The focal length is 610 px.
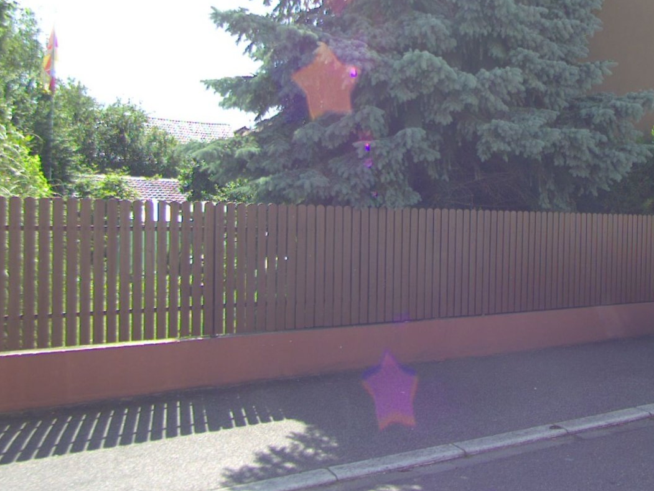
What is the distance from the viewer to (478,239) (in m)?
7.11

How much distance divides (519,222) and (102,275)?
4.74 meters

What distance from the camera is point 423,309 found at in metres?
6.92

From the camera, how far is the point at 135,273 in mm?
5568

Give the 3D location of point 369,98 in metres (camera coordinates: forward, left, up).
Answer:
(6.45, -0.47, 1.50)

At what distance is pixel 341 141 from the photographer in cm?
678

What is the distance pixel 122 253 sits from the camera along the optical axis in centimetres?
547

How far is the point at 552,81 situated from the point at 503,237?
1.88m

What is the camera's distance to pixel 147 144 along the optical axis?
32404 mm

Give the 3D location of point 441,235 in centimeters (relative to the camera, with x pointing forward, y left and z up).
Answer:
(696, -133, 11)

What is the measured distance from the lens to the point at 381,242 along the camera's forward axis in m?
6.59

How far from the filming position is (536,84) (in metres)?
6.27

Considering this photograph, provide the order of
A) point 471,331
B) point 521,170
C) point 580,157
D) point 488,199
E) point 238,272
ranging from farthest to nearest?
point 488,199, point 521,170, point 471,331, point 580,157, point 238,272

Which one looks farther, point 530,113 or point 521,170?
point 521,170

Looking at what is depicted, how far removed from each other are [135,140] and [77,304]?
28174mm

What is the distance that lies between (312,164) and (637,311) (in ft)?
17.2

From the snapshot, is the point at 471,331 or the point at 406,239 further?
the point at 471,331

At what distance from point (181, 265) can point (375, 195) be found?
2.11 m

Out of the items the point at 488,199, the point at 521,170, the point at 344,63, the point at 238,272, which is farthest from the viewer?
the point at 488,199

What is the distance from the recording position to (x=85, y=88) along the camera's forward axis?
2911cm

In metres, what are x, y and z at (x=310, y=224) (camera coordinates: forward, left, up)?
(6.27, 0.16, 0.21)

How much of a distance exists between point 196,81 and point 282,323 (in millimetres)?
3654

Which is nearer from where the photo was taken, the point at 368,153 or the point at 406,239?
the point at 368,153
